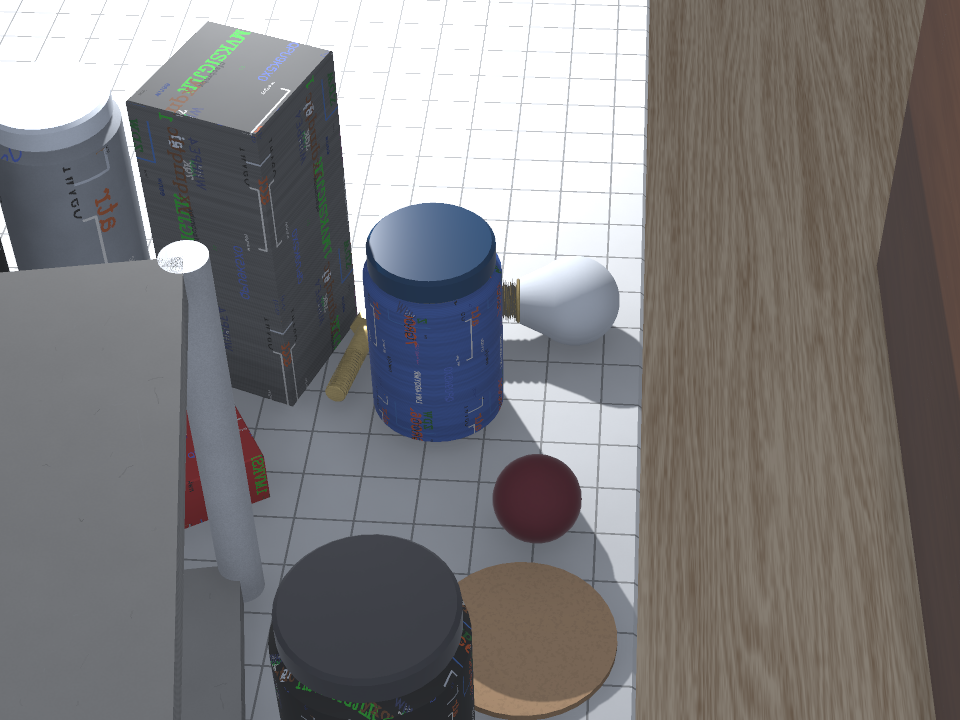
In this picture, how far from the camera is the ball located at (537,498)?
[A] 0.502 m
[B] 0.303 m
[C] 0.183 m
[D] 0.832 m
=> [D]
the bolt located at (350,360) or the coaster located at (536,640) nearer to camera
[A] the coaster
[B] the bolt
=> [A]
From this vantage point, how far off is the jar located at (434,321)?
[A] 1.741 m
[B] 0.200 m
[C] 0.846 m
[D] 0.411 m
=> [C]
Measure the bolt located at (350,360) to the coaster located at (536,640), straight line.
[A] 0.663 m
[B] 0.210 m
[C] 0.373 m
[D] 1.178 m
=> [B]
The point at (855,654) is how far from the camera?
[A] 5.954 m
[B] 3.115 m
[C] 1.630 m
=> [C]
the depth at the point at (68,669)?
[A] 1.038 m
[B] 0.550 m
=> [B]
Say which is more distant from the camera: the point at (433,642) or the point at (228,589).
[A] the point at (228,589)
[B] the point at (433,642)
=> [A]
